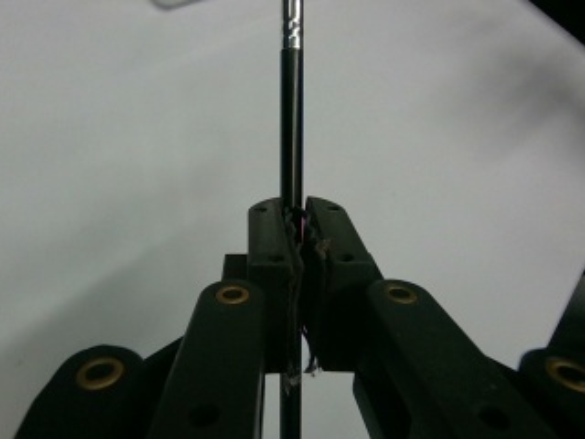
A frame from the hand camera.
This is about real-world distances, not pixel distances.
Prompt: Length of the straight line joining point <309, 24> and point <145, 53>? Spell it out.
Response: fourteen centimetres

Prompt: Length of the straight line joining point <399, 313> and point <452, 74>? Spell it out.
Response: thirty-four centimetres

Prompt: Length of the straight line joining point <202, 213> and point <361, 90>? Spell it out.
Response: seventeen centimetres

